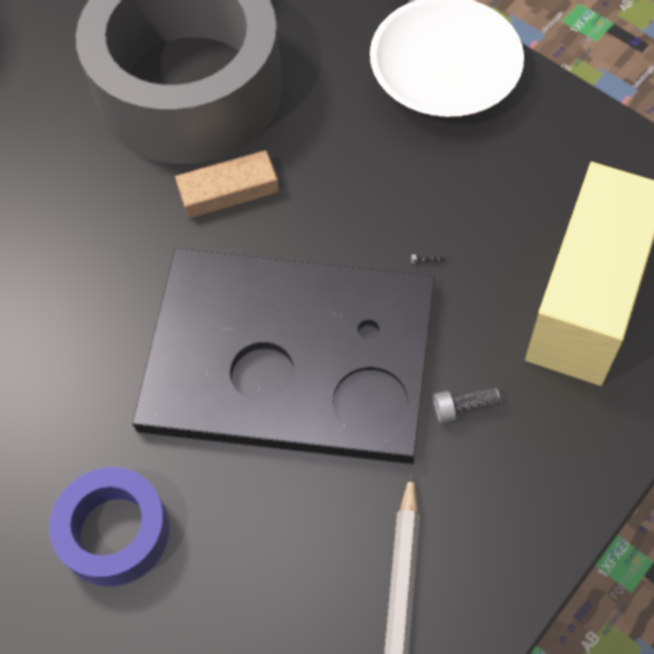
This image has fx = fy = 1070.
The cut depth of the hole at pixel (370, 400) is 0.4cm.
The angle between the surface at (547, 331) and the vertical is 0°.
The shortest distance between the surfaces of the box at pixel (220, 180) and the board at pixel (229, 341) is 2.5cm.
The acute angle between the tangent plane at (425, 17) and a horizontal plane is 47°.
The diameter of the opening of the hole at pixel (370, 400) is 3.6cm.
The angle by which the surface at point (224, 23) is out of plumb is 0°.
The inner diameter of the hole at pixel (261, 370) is 3.2cm.
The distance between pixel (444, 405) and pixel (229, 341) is 11.2cm.
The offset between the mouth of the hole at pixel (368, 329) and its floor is 0.7cm.
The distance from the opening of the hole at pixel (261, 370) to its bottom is 0.9cm.
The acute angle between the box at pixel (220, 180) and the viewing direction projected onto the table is 76°.
